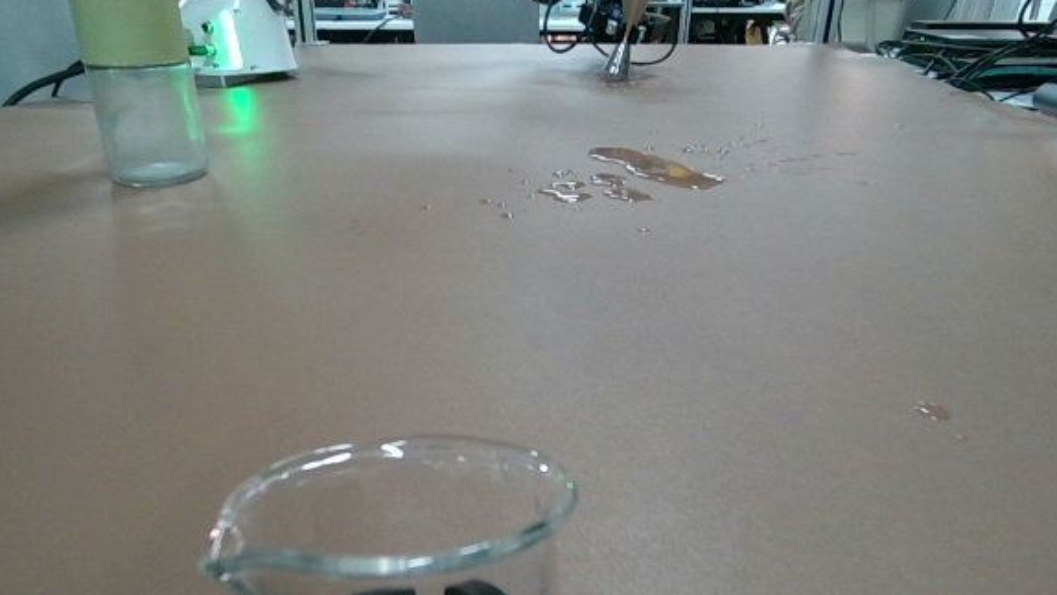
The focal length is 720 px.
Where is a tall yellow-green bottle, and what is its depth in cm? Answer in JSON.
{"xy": [133, 43], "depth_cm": 48.3}
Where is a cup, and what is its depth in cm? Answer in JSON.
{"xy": [387, 564], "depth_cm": 11.0}
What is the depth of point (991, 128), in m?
0.70
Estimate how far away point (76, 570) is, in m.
0.19
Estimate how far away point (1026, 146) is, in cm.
62.9
